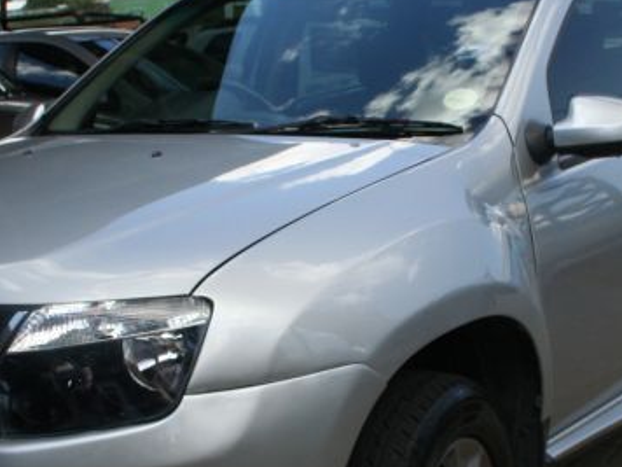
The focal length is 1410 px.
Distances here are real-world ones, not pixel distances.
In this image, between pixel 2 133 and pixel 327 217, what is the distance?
539 centimetres

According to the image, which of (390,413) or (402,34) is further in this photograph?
(402,34)

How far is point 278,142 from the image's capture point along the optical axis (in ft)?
11.9

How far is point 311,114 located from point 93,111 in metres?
0.88

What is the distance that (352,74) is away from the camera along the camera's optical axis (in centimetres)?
393

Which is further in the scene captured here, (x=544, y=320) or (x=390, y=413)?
(x=544, y=320)

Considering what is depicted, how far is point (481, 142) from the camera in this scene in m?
3.50

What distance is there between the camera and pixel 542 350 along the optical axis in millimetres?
3536

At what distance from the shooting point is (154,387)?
2735 mm

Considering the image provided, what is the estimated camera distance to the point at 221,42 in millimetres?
4328

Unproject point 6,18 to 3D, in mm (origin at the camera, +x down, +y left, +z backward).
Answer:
(-3428, 4884, -22969)

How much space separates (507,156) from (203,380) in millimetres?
1175

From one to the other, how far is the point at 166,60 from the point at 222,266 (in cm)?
175

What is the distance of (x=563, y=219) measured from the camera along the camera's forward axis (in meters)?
3.67

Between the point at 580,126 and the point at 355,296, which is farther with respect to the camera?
the point at 580,126

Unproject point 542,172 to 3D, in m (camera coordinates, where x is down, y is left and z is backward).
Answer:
(-0.16, -0.60, -3.64)

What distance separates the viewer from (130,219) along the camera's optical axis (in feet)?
10.1

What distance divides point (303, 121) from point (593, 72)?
0.89 m

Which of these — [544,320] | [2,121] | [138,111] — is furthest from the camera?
[2,121]

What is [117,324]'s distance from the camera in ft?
9.08

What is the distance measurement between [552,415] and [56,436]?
147cm

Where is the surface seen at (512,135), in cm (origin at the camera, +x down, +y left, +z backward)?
(-25, -51, -358)

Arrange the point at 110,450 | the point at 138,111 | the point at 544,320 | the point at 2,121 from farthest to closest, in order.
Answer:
1. the point at 2,121
2. the point at 138,111
3. the point at 544,320
4. the point at 110,450
